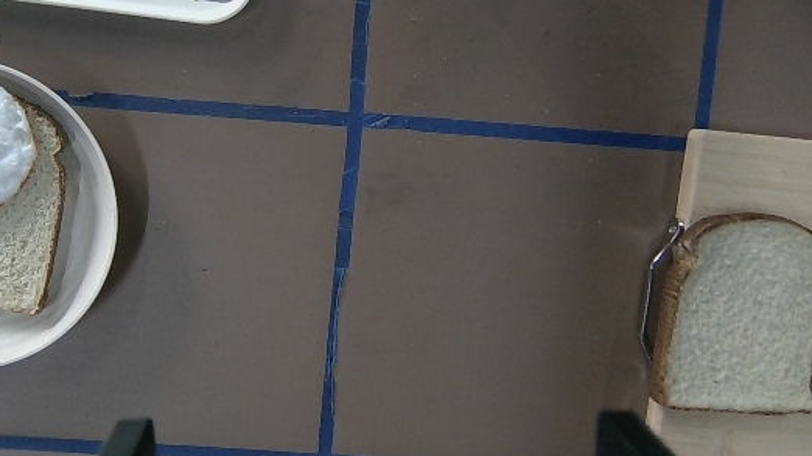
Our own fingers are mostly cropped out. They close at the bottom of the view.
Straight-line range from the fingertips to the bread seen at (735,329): 41.6 centimetres.
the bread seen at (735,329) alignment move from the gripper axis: Right 26.5 centimetres and down 7.7 centimetres.
